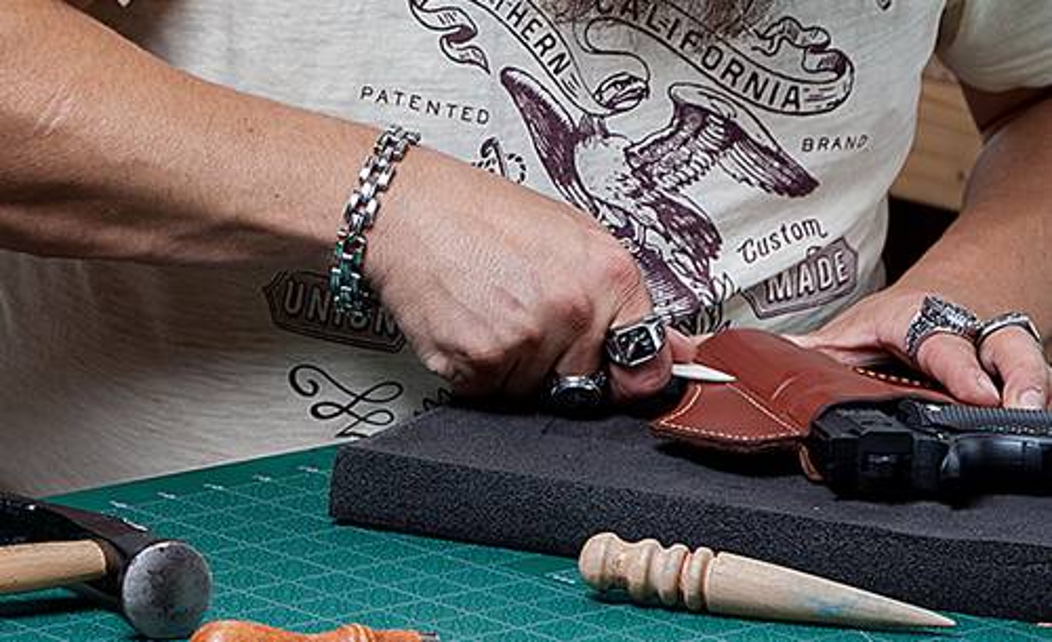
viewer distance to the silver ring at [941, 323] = 165 cm
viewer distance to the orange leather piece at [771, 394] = 152 cm
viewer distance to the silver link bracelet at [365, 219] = 153 cm
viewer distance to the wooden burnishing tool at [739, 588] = 137 cm
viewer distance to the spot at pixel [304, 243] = 154 cm
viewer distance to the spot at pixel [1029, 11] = 184 cm
